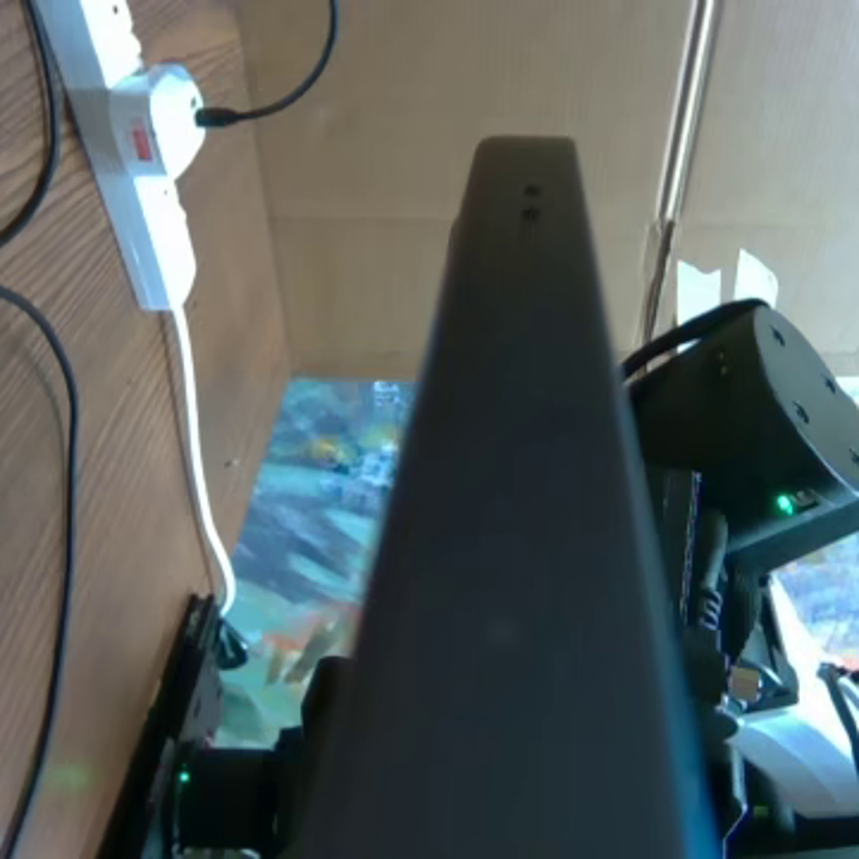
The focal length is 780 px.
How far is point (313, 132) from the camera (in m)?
0.792
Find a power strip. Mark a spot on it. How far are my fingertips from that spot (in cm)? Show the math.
Where the fingertips would meet: at (447, 705), depth: about 9.5 cm
Power strip: at (132, 99), depth: about 41.2 cm
Forward = object depth - fingertip depth = 41.2 - 9.5 = 31.7 cm
Right of the fingertips: about -17.2 cm
Down from the fingertips: about -21.1 cm
Total distance = sqrt(forward^2 + right^2 + down^2) = sqrt(31.7^2 + (-17.2)^2 + (-21.1)^2) = 41.8 cm
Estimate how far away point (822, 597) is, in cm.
125.8
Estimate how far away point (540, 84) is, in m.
0.760
